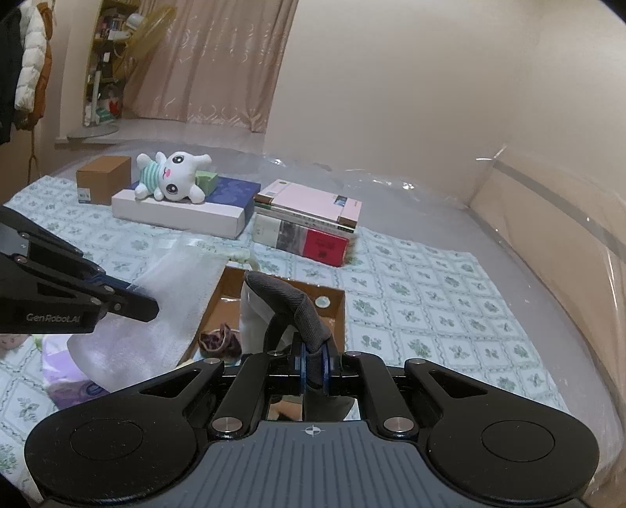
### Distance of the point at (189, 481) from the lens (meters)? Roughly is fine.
0.04 m.

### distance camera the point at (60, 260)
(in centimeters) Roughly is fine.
14 cm.

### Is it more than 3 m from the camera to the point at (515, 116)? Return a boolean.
False

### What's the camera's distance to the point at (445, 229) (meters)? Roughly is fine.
1.08 m.

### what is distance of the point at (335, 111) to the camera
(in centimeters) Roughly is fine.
128 cm.

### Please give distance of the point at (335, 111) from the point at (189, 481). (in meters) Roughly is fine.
1.49 m.

